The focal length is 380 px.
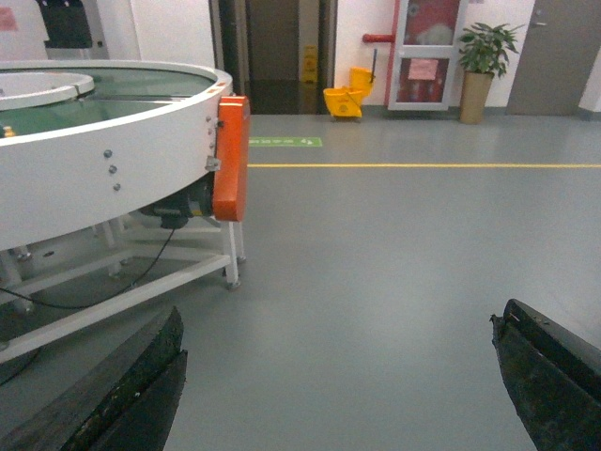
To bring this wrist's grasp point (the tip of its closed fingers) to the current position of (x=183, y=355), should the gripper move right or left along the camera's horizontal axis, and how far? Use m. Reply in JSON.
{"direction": "left", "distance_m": 0.049}

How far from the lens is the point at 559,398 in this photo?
7.6 cm

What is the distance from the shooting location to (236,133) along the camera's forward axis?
4.256 feet

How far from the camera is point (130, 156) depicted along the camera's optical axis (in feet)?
3.217

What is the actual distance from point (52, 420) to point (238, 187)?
1287 mm

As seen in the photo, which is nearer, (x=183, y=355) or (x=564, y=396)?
(x=564, y=396)

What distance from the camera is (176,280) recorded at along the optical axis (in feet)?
4.925

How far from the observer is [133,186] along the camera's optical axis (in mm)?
1008

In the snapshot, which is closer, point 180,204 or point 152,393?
point 152,393

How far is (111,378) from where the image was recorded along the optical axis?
73mm

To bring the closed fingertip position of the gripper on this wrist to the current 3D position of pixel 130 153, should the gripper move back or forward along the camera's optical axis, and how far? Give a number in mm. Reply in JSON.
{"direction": "forward", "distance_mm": 876}

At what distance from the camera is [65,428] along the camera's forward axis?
6.6cm

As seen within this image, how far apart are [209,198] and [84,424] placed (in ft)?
4.239

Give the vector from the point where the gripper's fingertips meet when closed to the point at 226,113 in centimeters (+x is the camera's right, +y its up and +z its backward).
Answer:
(-28.6, 43.5, -119.3)

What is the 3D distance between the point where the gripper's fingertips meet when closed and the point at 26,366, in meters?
1.633

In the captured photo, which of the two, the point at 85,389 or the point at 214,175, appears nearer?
the point at 85,389

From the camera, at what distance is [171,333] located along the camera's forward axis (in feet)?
0.305

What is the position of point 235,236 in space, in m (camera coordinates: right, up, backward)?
(-0.348, -0.009, -1.814)

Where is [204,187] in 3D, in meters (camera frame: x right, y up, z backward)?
(-0.358, 0.161, -1.307)

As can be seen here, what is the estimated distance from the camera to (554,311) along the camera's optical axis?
162.9 cm

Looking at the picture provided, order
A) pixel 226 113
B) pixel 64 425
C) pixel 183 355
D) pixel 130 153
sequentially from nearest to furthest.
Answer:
1. pixel 64 425
2. pixel 183 355
3. pixel 130 153
4. pixel 226 113

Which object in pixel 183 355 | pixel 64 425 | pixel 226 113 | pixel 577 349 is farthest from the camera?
pixel 226 113

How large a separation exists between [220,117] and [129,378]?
1319 millimetres

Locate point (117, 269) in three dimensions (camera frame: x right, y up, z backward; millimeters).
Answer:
(-867, -159, -1728)

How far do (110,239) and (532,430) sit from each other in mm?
1807
